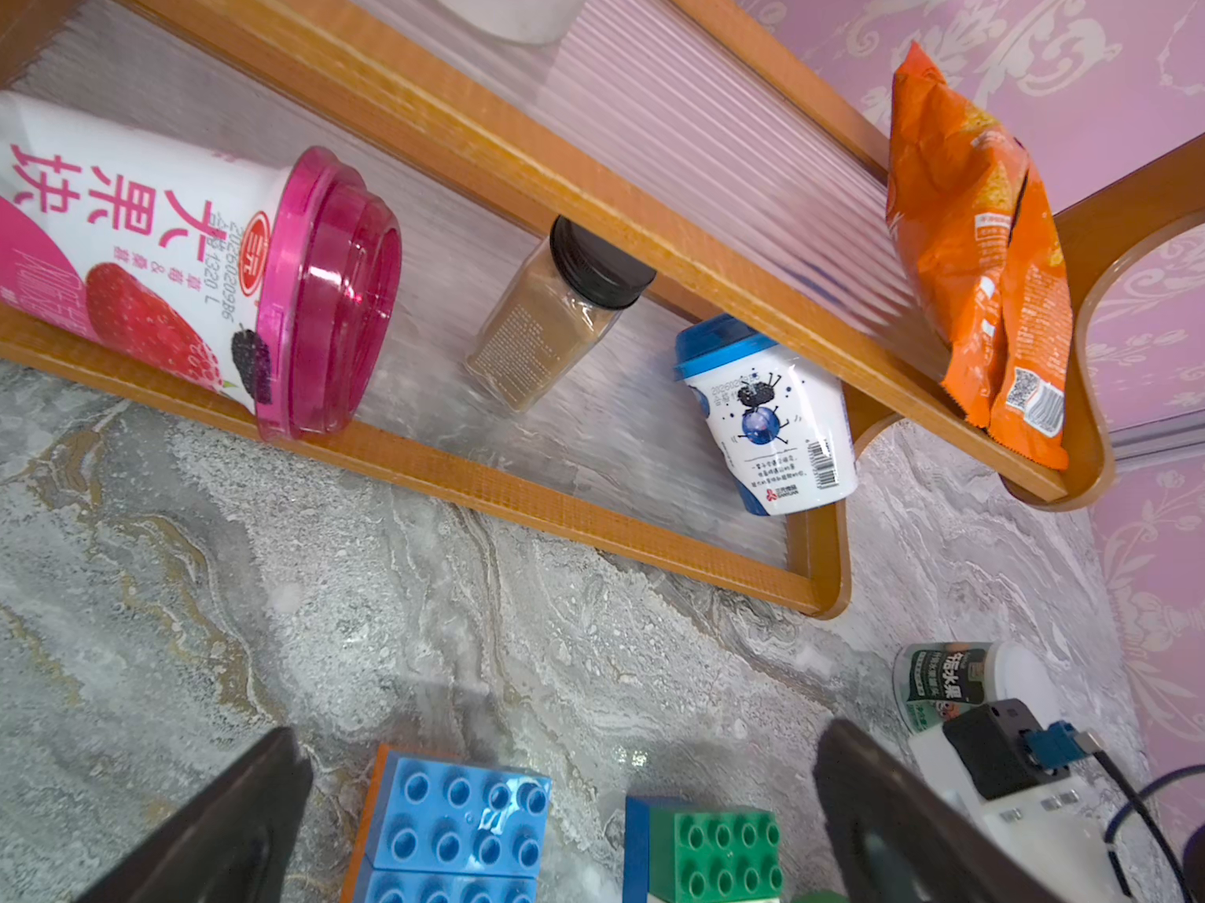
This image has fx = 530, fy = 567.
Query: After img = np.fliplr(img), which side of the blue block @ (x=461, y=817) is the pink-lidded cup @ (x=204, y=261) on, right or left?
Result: Right.
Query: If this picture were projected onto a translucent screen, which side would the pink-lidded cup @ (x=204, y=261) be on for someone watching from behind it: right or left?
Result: Right.
